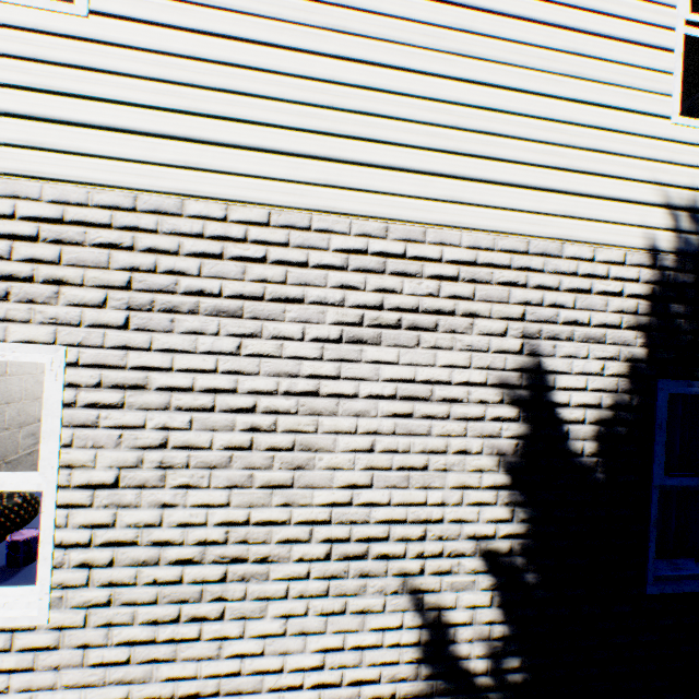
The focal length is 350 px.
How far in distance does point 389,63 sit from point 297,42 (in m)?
0.60

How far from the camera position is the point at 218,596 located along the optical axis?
215 centimetres

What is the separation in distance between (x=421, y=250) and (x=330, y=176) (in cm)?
76

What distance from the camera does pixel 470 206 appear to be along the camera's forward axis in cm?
239

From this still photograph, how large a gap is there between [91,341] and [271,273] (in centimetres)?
112

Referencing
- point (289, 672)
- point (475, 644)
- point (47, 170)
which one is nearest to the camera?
point (47, 170)

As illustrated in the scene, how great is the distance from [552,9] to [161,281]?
10.7ft

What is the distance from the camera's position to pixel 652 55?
260cm

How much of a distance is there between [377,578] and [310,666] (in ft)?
2.24

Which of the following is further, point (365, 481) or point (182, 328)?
point (365, 481)

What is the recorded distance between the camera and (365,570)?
2.29 m

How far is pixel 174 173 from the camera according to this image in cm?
211

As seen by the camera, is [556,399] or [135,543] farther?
[556,399]

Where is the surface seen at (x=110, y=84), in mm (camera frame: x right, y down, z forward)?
(-1404, -1559, 2057)

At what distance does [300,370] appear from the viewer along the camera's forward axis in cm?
222

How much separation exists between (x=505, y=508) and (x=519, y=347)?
44.2 inches

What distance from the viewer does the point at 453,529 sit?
93.6 inches

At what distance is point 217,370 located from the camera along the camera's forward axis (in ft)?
7.06

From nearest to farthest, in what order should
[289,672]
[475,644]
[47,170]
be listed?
[47,170] < [289,672] < [475,644]

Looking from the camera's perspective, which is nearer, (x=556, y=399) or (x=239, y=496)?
(x=239, y=496)

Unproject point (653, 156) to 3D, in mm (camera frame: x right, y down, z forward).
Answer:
(2262, -1434, 2600)

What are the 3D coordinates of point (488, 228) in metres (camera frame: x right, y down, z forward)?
(0.96, -0.83, 2.41)

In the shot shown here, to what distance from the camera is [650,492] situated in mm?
2602
